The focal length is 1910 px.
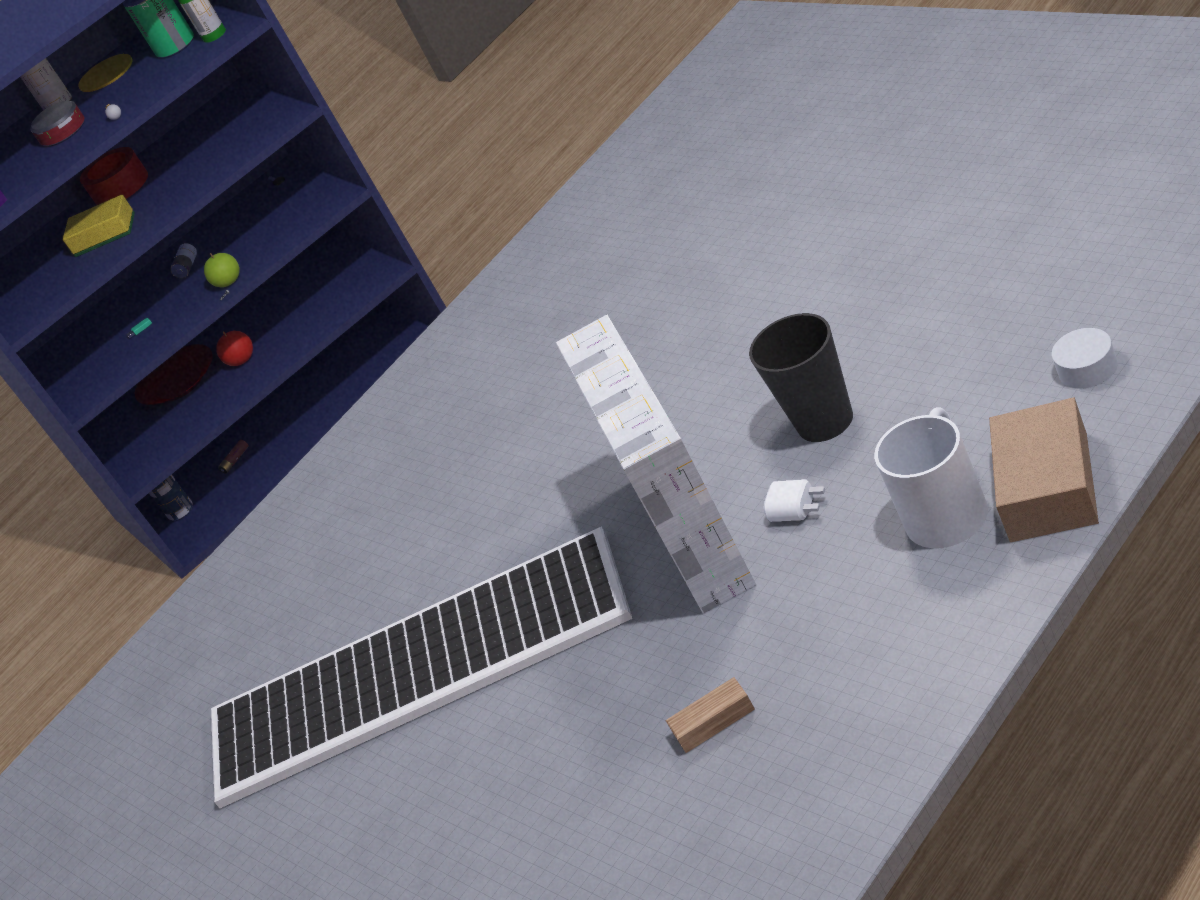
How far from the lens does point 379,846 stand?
5.564 ft

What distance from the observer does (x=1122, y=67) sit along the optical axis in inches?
82.71

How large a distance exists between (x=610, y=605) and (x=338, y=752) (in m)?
0.293

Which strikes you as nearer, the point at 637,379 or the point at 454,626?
the point at 637,379

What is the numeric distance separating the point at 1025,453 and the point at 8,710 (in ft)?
7.307

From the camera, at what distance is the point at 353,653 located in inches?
74.08

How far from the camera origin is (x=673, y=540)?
168.7cm

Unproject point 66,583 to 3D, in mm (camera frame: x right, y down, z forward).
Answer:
(-990, 248, 3547)

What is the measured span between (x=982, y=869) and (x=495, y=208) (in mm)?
2015

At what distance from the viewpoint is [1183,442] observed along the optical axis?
1682 millimetres

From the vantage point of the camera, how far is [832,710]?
1598 millimetres

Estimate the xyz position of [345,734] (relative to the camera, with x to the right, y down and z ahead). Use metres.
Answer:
(-0.240, 0.268, 1.800)

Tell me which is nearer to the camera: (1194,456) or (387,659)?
(387,659)

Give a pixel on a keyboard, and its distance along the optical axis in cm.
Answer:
[416, 666], 182.5 cm

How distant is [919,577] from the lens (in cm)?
166.8

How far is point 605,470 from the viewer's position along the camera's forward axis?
76.92 inches

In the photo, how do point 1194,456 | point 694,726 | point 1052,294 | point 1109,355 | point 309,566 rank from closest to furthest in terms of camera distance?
point 694,726 → point 1109,355 → point 1052,294 → point 309,566 → point 1194,456

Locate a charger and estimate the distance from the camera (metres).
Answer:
(790, 500), 1.770 metres

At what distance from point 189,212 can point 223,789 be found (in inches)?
62.47
